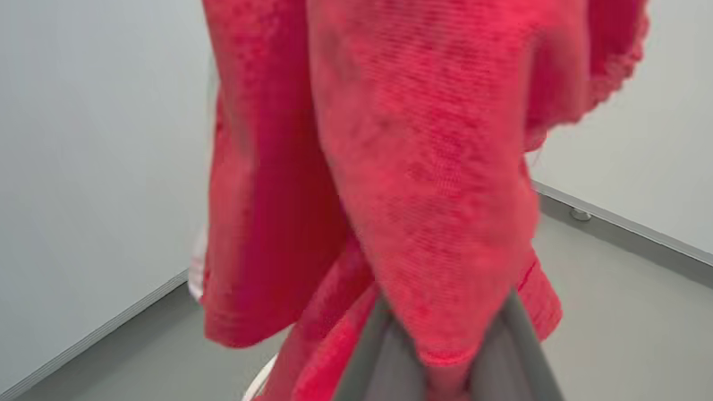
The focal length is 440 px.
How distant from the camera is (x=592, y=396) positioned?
515 mm

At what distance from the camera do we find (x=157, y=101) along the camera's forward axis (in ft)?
1.732

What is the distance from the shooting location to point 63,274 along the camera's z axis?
538mm

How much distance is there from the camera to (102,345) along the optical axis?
673 millimetres

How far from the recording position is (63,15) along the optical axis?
0.430 meters

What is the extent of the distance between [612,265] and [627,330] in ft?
0.398

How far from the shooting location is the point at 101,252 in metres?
0.560

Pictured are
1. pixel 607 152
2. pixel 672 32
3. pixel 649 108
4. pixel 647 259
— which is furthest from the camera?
pixel 647 259

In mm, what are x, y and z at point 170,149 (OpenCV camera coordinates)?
(-220, -62, 565)

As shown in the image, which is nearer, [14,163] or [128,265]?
[14,163]

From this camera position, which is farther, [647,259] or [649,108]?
[647,259]

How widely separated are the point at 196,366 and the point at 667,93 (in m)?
0.703

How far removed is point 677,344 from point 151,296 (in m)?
0.712

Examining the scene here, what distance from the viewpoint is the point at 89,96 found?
0.477 m

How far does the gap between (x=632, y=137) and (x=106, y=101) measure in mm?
630

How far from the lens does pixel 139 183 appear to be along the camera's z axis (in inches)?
21.84

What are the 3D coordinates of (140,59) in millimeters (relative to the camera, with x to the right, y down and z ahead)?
(-227, -150, 495)
